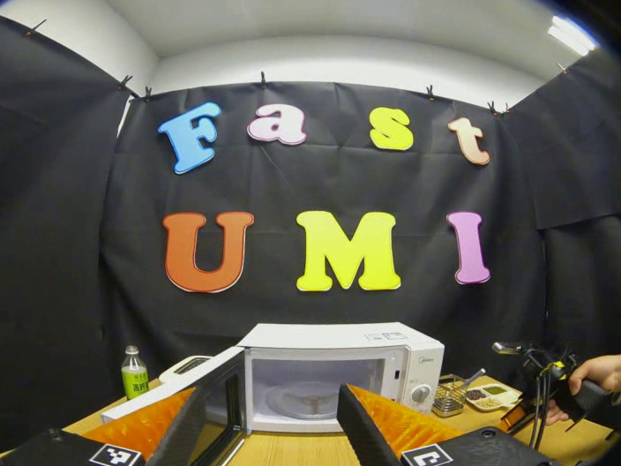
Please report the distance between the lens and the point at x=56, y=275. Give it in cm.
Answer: About 58.3 centimeters
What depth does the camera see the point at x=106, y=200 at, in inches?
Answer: About 31.8 inches
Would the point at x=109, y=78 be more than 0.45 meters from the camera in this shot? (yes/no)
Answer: Yes
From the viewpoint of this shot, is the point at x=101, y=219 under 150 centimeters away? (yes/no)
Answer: Yes
